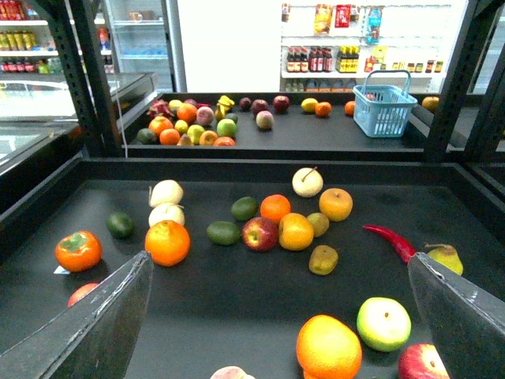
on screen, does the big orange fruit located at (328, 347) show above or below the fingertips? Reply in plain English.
The big orange fruit located at (328, 347) appears below the fingertips in the image.
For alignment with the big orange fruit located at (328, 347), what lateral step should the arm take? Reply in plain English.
Approximately 4 inches right.
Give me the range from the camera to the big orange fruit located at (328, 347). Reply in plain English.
Roughly 18 inches from the viewpoint.
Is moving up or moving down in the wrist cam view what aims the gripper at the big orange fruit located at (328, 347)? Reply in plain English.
Direction: down.
